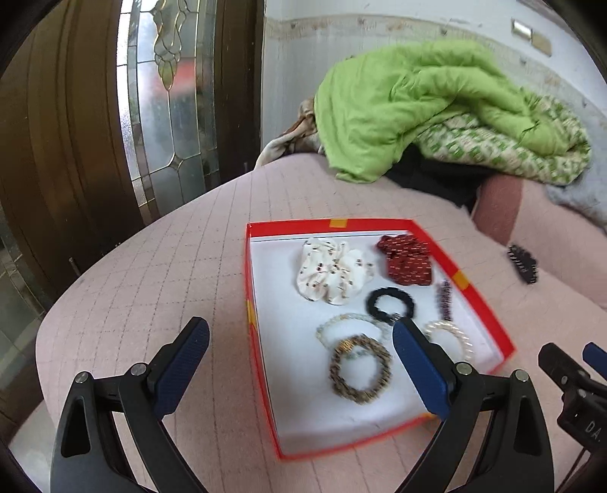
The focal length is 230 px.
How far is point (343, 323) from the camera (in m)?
0.22
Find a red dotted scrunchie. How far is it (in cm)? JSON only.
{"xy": [408, 258], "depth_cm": 25.8}
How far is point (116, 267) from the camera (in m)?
0.26
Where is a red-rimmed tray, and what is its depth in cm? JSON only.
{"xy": [383, 224], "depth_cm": 34.1}
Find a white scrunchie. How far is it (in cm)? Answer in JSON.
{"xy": [332, 275], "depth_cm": 21.5}
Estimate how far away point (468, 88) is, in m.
0.34
